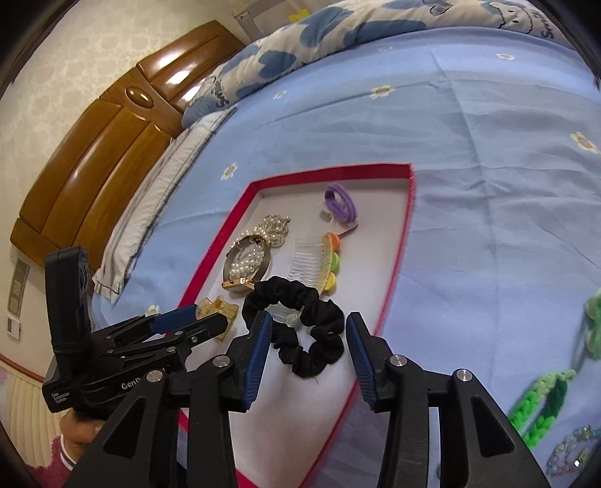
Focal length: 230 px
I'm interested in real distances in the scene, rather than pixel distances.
Prompt: How far are the spot at (x=154, y=371) and the spot at (x=337, y=64) from each other? A rough figure will do.
Response: 0.72m

Prompt: Find the depth of the spot at (x=337, y=64). A rough figure will do.
Response: 0.47m

Prompt: Identify the one closer to the camera: the spot at (x=138, y=239) or the spot at (x=444, y=197).
Response: the spot at (x=444, y=197)

